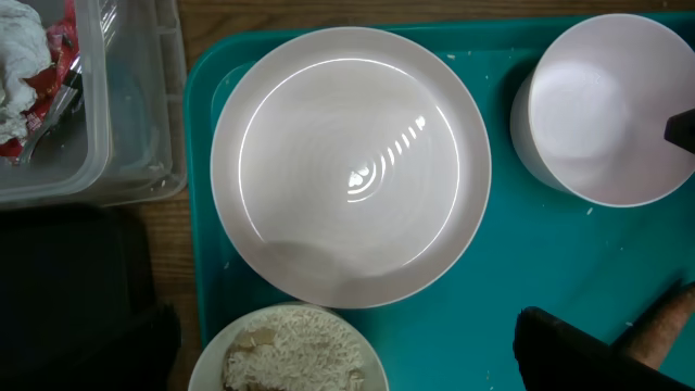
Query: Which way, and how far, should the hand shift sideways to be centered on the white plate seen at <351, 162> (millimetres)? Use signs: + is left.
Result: -2
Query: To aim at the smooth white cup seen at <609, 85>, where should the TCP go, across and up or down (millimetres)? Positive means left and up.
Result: (-190, 33)
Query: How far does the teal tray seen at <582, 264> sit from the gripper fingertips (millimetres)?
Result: 246
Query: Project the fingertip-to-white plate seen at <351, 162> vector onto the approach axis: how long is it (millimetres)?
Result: 166
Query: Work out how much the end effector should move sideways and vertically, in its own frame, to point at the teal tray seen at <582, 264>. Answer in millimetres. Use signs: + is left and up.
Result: (-177, -90)
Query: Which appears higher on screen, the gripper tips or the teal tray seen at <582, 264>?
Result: the teal tray seen at <582, 264>
